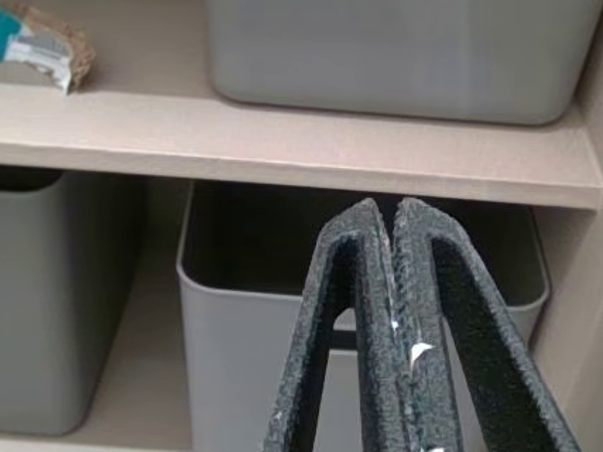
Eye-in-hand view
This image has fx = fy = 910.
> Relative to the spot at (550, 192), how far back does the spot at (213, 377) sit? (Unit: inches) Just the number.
4.6
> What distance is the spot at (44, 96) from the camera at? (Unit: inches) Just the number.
23.8
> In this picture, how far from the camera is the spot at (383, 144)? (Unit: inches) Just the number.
23.4
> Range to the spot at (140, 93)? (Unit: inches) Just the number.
24.3
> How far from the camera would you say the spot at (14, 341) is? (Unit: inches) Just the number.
31.8
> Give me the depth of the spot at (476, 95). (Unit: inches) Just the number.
23.7
